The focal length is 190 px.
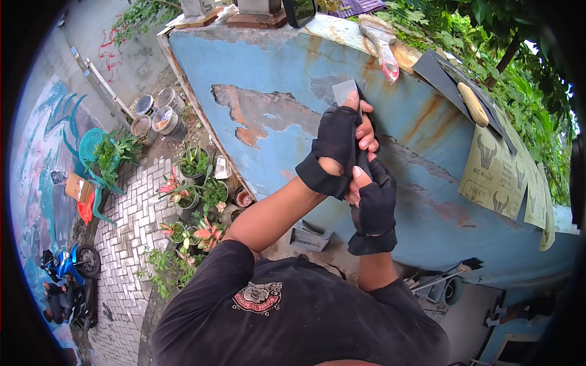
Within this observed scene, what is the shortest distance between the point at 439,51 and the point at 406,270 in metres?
1.803

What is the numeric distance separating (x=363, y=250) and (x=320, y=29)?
0.353 metres

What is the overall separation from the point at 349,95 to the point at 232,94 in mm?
281

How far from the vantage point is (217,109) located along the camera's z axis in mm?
453

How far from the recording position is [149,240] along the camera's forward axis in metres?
1.508

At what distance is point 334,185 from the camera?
0.270 metres

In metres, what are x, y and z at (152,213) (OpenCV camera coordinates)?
(-1.688, 0.373, 1.664)

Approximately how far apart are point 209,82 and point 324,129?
311 millimetres

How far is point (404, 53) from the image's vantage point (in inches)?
8.12

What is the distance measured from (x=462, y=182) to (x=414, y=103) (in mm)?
155

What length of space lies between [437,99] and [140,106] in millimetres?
3101

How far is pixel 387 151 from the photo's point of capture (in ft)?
1.159

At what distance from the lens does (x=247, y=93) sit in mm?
371

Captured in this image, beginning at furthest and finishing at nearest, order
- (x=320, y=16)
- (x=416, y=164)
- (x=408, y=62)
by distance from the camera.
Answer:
(x=416, y=164) > (x=320, y=16) > (x=408, y=62)

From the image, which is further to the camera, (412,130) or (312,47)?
(412,130)

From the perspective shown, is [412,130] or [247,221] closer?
[412,130]

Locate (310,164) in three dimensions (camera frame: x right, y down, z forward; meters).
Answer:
(0.017, -0.024, 0.269)

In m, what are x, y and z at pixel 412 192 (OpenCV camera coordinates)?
(0.307, 0.030, 0.440)

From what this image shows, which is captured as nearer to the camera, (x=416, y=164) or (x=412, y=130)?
(x=412, y=130)

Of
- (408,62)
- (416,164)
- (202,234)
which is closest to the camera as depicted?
(408,62)

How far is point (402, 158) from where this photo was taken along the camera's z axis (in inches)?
13.84

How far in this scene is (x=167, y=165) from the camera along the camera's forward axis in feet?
6.204

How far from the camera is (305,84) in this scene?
291 mm
